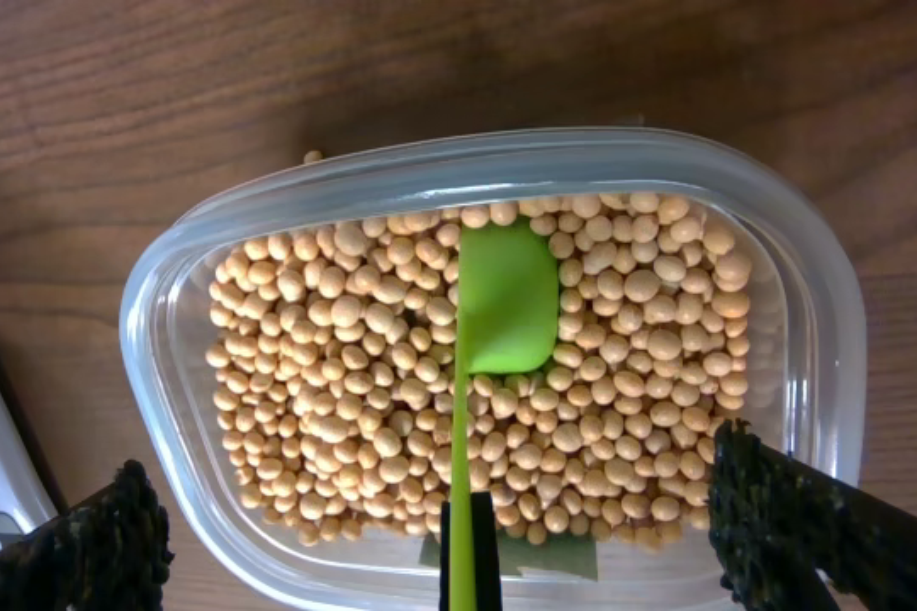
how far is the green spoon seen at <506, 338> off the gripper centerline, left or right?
22 mm to the right.
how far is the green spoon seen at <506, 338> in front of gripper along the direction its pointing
47 mm forward.
